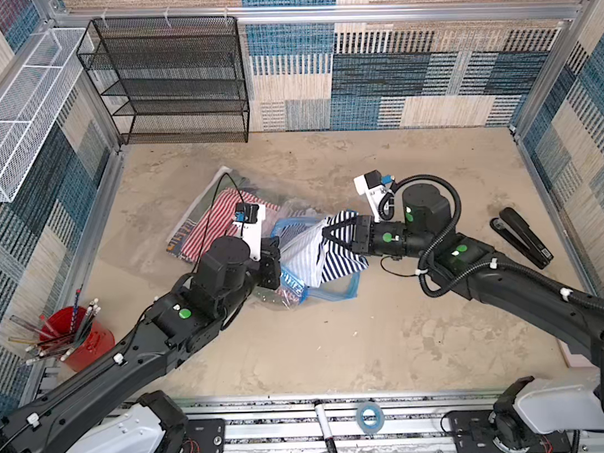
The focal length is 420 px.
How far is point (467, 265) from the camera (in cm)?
59.8
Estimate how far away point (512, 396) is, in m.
0.661
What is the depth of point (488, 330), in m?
0.875
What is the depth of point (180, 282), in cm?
60.6
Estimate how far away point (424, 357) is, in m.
0.845
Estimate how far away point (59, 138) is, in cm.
99.3
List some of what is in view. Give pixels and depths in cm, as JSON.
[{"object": "blue tape roll", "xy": [370, 417], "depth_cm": 78.4}, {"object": "black stapler", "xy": [508, 224], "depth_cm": 98.9}, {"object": "red pencil cup", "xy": [74, 334], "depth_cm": 80.3}, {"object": "black wire mesh shelf", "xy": [153, 74], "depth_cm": 110.2}]
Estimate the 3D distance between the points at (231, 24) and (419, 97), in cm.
55.8
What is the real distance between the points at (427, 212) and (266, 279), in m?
0.280
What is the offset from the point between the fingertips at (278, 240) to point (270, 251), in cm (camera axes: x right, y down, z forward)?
-0.7, 0.2, -9.9
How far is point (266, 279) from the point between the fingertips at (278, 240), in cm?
10.4
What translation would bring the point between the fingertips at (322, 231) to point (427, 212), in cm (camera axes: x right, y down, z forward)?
14.7, -4.7, -15.0
